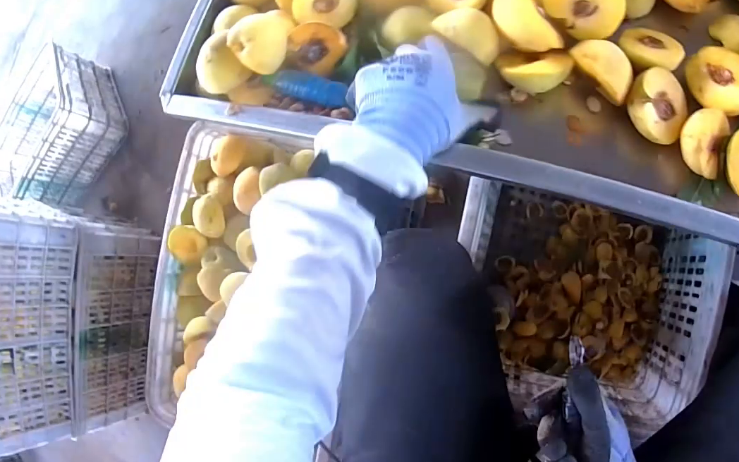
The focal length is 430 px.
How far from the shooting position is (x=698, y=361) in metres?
0.401

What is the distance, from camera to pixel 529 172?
32.0cm

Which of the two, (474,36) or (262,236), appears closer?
(262,236)

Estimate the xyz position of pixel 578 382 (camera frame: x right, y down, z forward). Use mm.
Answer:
(175, 130, 321)

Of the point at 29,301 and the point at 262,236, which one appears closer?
the point at 262,236

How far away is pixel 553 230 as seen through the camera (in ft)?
2.311

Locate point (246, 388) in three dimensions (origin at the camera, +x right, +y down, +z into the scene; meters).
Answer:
(-0.079, 0.098, 0.252)

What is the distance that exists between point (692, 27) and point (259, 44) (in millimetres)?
450

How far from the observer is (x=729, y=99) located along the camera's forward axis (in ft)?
0.903

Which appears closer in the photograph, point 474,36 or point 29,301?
point 474,36

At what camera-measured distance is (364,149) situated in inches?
10.99

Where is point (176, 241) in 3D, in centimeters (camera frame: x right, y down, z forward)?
(-31.6, 1.7, 66.0)

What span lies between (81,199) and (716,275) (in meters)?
1.512

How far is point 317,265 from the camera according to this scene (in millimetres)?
278

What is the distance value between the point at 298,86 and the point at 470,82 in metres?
0.165

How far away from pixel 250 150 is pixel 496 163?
0.431 m

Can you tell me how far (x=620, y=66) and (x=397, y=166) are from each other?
218 millimetres

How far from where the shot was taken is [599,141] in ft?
1.187

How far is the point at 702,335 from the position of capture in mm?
406

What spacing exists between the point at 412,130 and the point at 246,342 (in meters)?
0.178

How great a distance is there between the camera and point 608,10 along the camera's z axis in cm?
30.0
